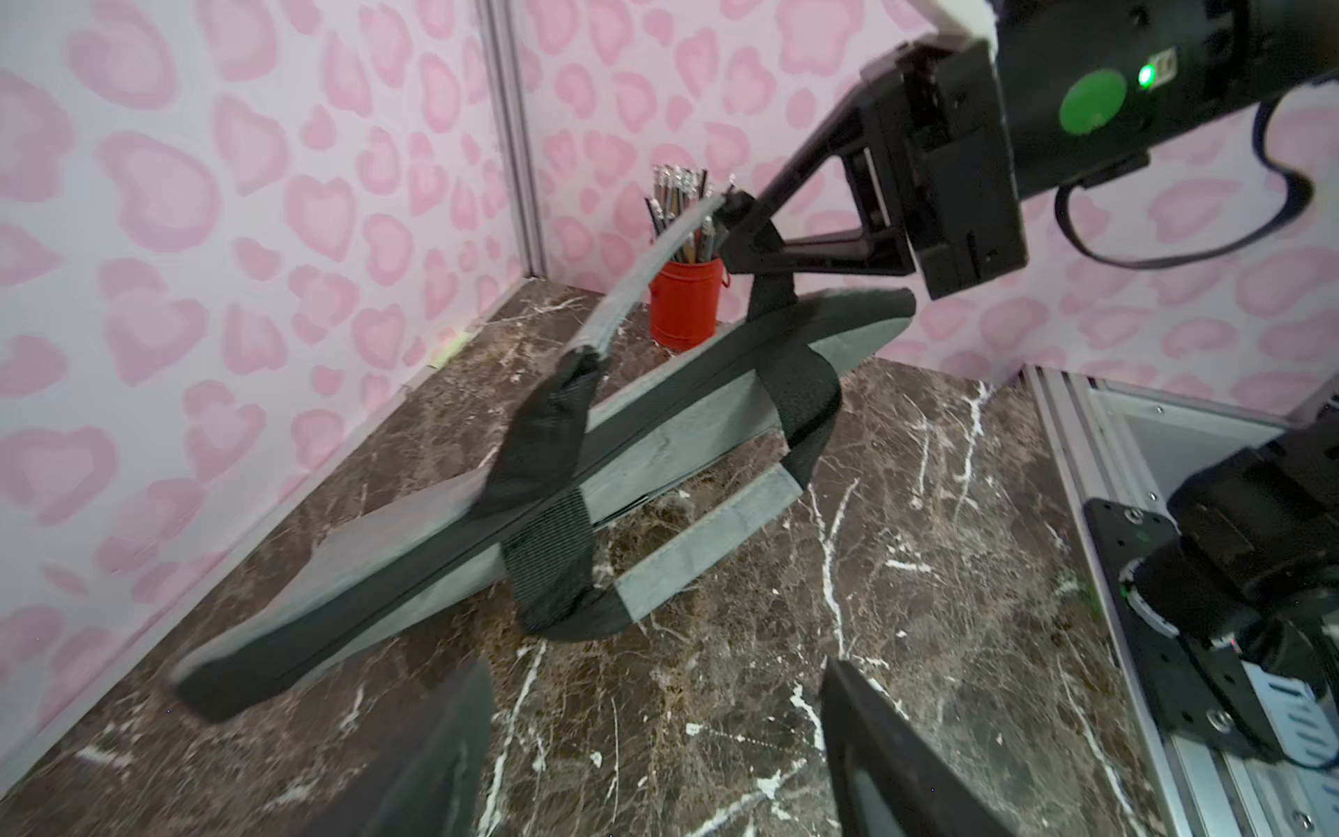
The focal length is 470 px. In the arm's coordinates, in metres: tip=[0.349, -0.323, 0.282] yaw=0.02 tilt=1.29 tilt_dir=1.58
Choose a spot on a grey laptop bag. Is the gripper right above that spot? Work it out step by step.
Grey laptop bag: at (434, 551)
Where the gripper would land: below the picture
Gap right in the picture: about -0.083 m
Gap up in the picture: about 0.064 m
Picture right, in the arm's axes = (cos(yaw), sin(yaw)) = (cos(0.02), sin(0.02)) = (1.000, 0.020)
Picture up, in the arm's axes = (-sin(yaw), cos(yaw)) = (-0.020, 1.000)
Move = gap right * picture right + gap up * picture up = -0.083 * (1.000, 0.020) + 0.064 * (-0.020, 1.000) = (-0.084, 0.062) m
New position = tip + move = (0.349, -0.323) + (-0.084, 0.062) = (0.265, -0.261) m
Distance to move = sqrt((-0.084)^2 + 0.062^2) = 0.104 m
Lined up (within 0.02 m)? 0.104 >= 0.02, so no
